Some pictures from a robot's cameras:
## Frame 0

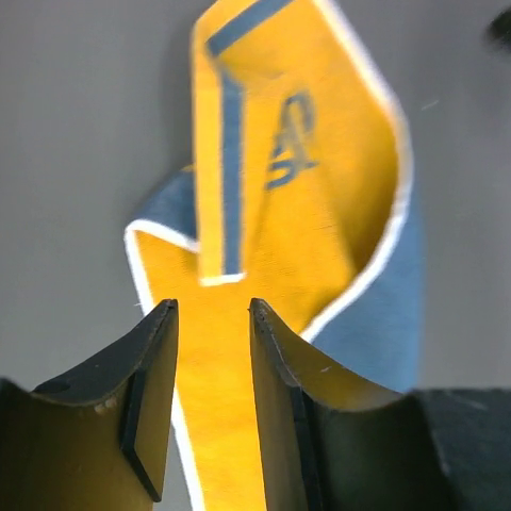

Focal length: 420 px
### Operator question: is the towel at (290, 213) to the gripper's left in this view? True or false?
false

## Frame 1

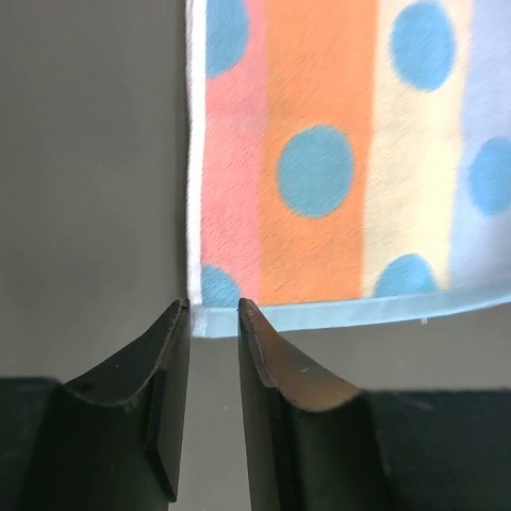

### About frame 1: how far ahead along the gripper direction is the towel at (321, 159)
about 9.7 centimetres

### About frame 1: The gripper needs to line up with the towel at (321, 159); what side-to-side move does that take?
right 5.7 centimetres

